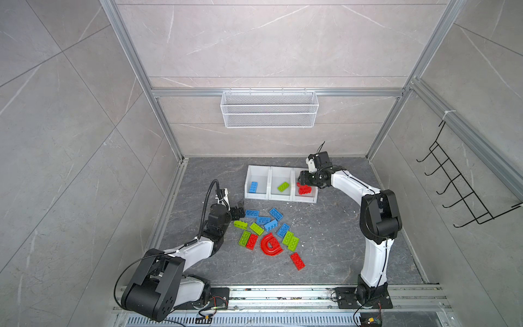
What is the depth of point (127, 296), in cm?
42.0
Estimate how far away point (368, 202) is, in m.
0.537
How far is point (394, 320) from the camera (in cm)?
71.1
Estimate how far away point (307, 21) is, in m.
0.734
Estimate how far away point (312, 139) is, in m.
1.178
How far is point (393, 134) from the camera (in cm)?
107.0
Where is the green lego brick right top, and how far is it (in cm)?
(282, 187), 107.7 cm
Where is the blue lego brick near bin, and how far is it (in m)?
(253, 187), 1.066 m
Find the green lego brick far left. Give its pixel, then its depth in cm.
(236, 223), 92.3 cm
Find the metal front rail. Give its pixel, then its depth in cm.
(220, 306), 72.8 cm
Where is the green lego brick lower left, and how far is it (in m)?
(243, 238), 0.887 m
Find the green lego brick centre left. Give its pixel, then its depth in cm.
(254, 227), 92.1 cm
